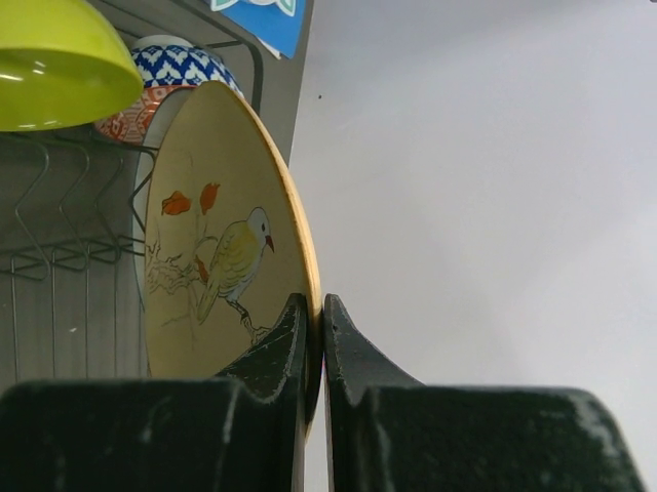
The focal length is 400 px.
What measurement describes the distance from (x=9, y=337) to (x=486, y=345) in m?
0.60

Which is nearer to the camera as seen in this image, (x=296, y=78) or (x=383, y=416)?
(x=383, y=416)

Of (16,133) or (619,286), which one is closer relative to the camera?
(16,133)

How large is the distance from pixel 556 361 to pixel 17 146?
691mm

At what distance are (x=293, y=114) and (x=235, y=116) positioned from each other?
0.53 m

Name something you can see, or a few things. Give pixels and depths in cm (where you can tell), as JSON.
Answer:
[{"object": "cream floral plate", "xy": [221, 246], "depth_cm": 21.4}, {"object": "glossy lime-green bowl", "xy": [52, 57]}]

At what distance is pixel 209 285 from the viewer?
223 mm

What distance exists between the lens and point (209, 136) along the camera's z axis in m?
0.20

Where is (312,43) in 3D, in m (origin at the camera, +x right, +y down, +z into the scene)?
(-0.027, -0.349, 0.676)

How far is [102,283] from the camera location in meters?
0.38

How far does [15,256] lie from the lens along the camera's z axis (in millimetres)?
299

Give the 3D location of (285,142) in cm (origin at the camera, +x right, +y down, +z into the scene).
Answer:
(-7.2, -18.1, 68.1)

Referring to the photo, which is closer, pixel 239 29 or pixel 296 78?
pixel 239 29

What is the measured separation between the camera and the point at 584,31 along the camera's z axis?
55.0 cm

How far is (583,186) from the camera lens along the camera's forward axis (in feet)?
1.86

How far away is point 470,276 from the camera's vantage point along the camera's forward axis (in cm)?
62.9

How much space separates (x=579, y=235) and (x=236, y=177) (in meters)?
0.56

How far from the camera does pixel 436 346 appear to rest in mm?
657
